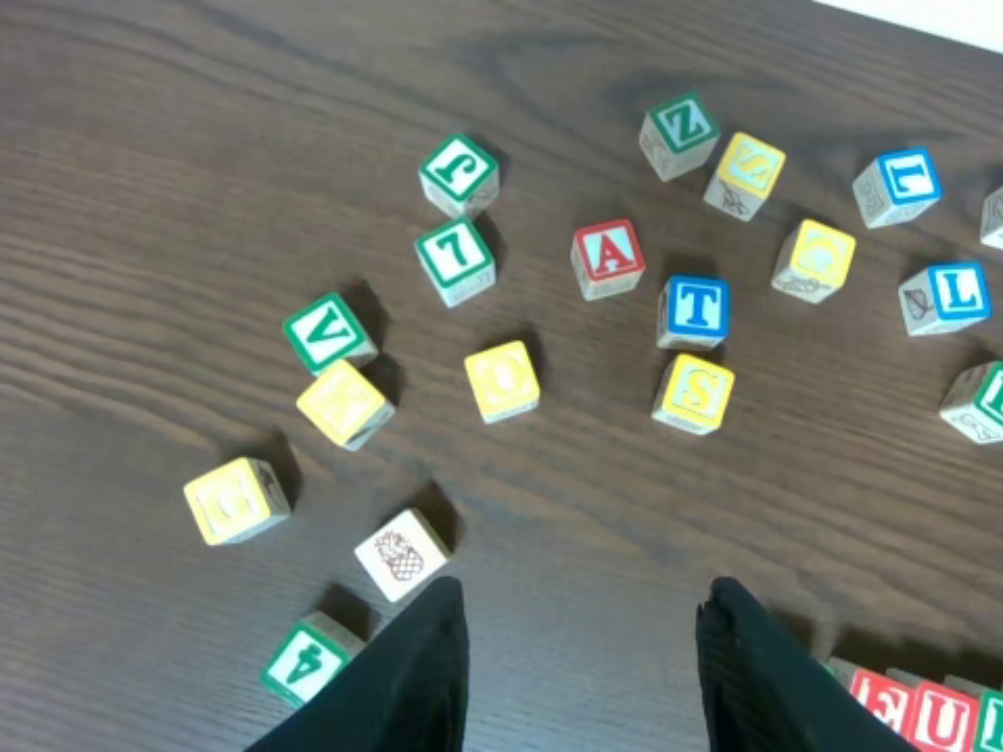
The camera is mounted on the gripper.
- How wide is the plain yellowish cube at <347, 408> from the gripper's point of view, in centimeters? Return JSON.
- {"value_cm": 3.5}
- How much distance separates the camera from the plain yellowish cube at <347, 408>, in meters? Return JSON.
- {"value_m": 0.314}
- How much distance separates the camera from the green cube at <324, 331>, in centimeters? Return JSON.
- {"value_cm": 32.0}
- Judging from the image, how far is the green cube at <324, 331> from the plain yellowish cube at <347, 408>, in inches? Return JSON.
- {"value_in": 1.5}
